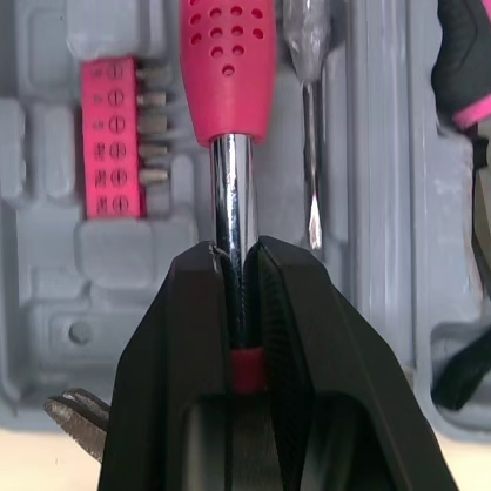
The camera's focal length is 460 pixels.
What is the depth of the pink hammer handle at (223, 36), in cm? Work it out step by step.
Actual span ≈ 2.2 cm
Edge pixels: (181, 36), (275, 36)
Span in pixels = 275 − 181 = 94 px
Depth = focal length × actual span ÷ span in pixels = 460 × 2.2 ÷ 94 = 10.8 cm
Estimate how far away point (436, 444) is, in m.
0.055
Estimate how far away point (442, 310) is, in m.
0.129
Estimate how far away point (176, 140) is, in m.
0.143
